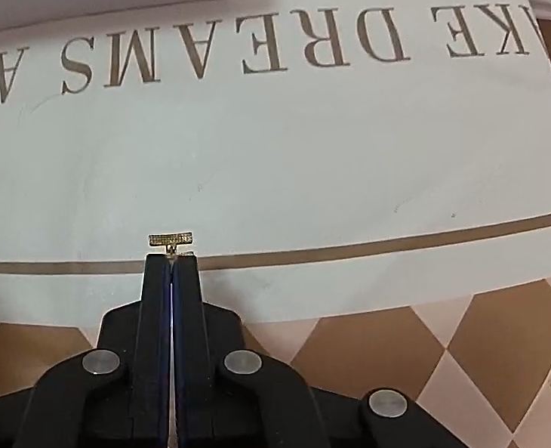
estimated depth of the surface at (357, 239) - 169 mm.
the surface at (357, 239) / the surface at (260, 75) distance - 75 mm.
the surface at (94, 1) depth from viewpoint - 174 mm.
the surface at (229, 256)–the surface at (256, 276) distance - 12 mm.
